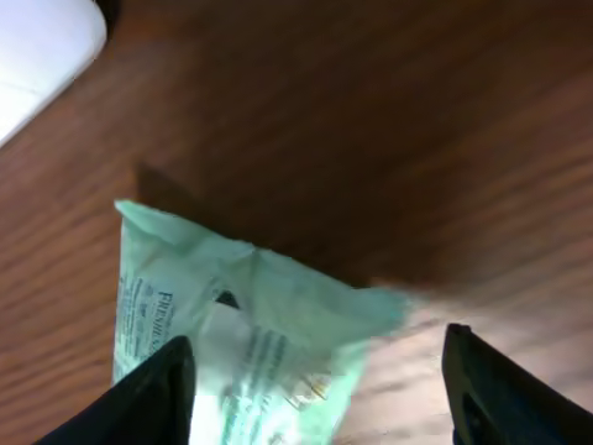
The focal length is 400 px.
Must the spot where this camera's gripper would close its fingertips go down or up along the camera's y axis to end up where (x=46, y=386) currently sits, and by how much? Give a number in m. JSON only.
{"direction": "down", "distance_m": 0.024}

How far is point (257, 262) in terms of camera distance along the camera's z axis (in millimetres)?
114

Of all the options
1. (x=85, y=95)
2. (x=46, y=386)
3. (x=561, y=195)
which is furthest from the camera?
(x=46, y=386)

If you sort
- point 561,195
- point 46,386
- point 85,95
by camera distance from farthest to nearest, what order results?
point 46,386
point 85,95
point 561,195

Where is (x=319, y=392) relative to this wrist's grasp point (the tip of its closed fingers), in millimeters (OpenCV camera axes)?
(4, 13, 16)

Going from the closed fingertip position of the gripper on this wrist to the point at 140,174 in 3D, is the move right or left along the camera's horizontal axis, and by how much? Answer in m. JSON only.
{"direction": "left", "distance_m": 0.050}

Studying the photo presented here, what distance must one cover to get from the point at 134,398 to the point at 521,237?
0.097 m

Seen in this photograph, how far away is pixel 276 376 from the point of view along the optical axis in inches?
4.26

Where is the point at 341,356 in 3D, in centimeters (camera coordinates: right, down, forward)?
(1.3, 3.7, 11.2)

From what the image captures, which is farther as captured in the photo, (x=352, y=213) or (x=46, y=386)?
(x=46, y=386)

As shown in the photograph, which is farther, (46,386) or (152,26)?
(46,386)

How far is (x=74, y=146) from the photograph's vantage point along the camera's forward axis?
125 mm

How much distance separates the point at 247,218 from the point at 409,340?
59 mm

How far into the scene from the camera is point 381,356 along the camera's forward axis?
0.118m

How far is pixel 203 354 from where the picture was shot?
108 mm

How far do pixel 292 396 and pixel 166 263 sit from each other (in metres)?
0.051

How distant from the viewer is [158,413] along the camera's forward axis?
7.9 centimetres

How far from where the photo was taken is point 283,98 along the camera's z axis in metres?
0.109

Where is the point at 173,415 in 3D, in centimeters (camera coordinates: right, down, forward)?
(-2.6, 4.1, 8.6)

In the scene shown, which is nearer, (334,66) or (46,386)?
(334,66)

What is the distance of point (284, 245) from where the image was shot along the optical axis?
11.7cm

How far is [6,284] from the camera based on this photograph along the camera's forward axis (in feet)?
0.459

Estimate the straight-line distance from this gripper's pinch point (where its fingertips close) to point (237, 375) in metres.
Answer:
0.023

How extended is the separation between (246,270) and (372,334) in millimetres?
40

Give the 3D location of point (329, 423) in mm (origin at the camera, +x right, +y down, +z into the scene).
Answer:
(10, 58, 115)

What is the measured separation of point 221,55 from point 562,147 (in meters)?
0.092

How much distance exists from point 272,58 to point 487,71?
55mm
